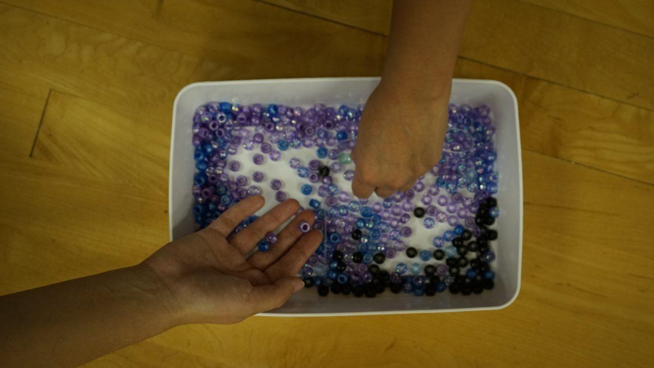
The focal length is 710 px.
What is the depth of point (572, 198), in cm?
64.7
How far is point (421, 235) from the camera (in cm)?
63.1
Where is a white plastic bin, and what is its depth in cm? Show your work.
Pixel: (291, 185)
Endpoints: (174, 127), (522, 230)
Span in pixels = √((522 - 174)² + (230 - 127)²) = 363 px
True span ≈ 31.0 cm
Distance = focal length · true span / span in pixels = 710 · 31.0 / 363 = 60.6 cm
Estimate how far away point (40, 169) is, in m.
0.65
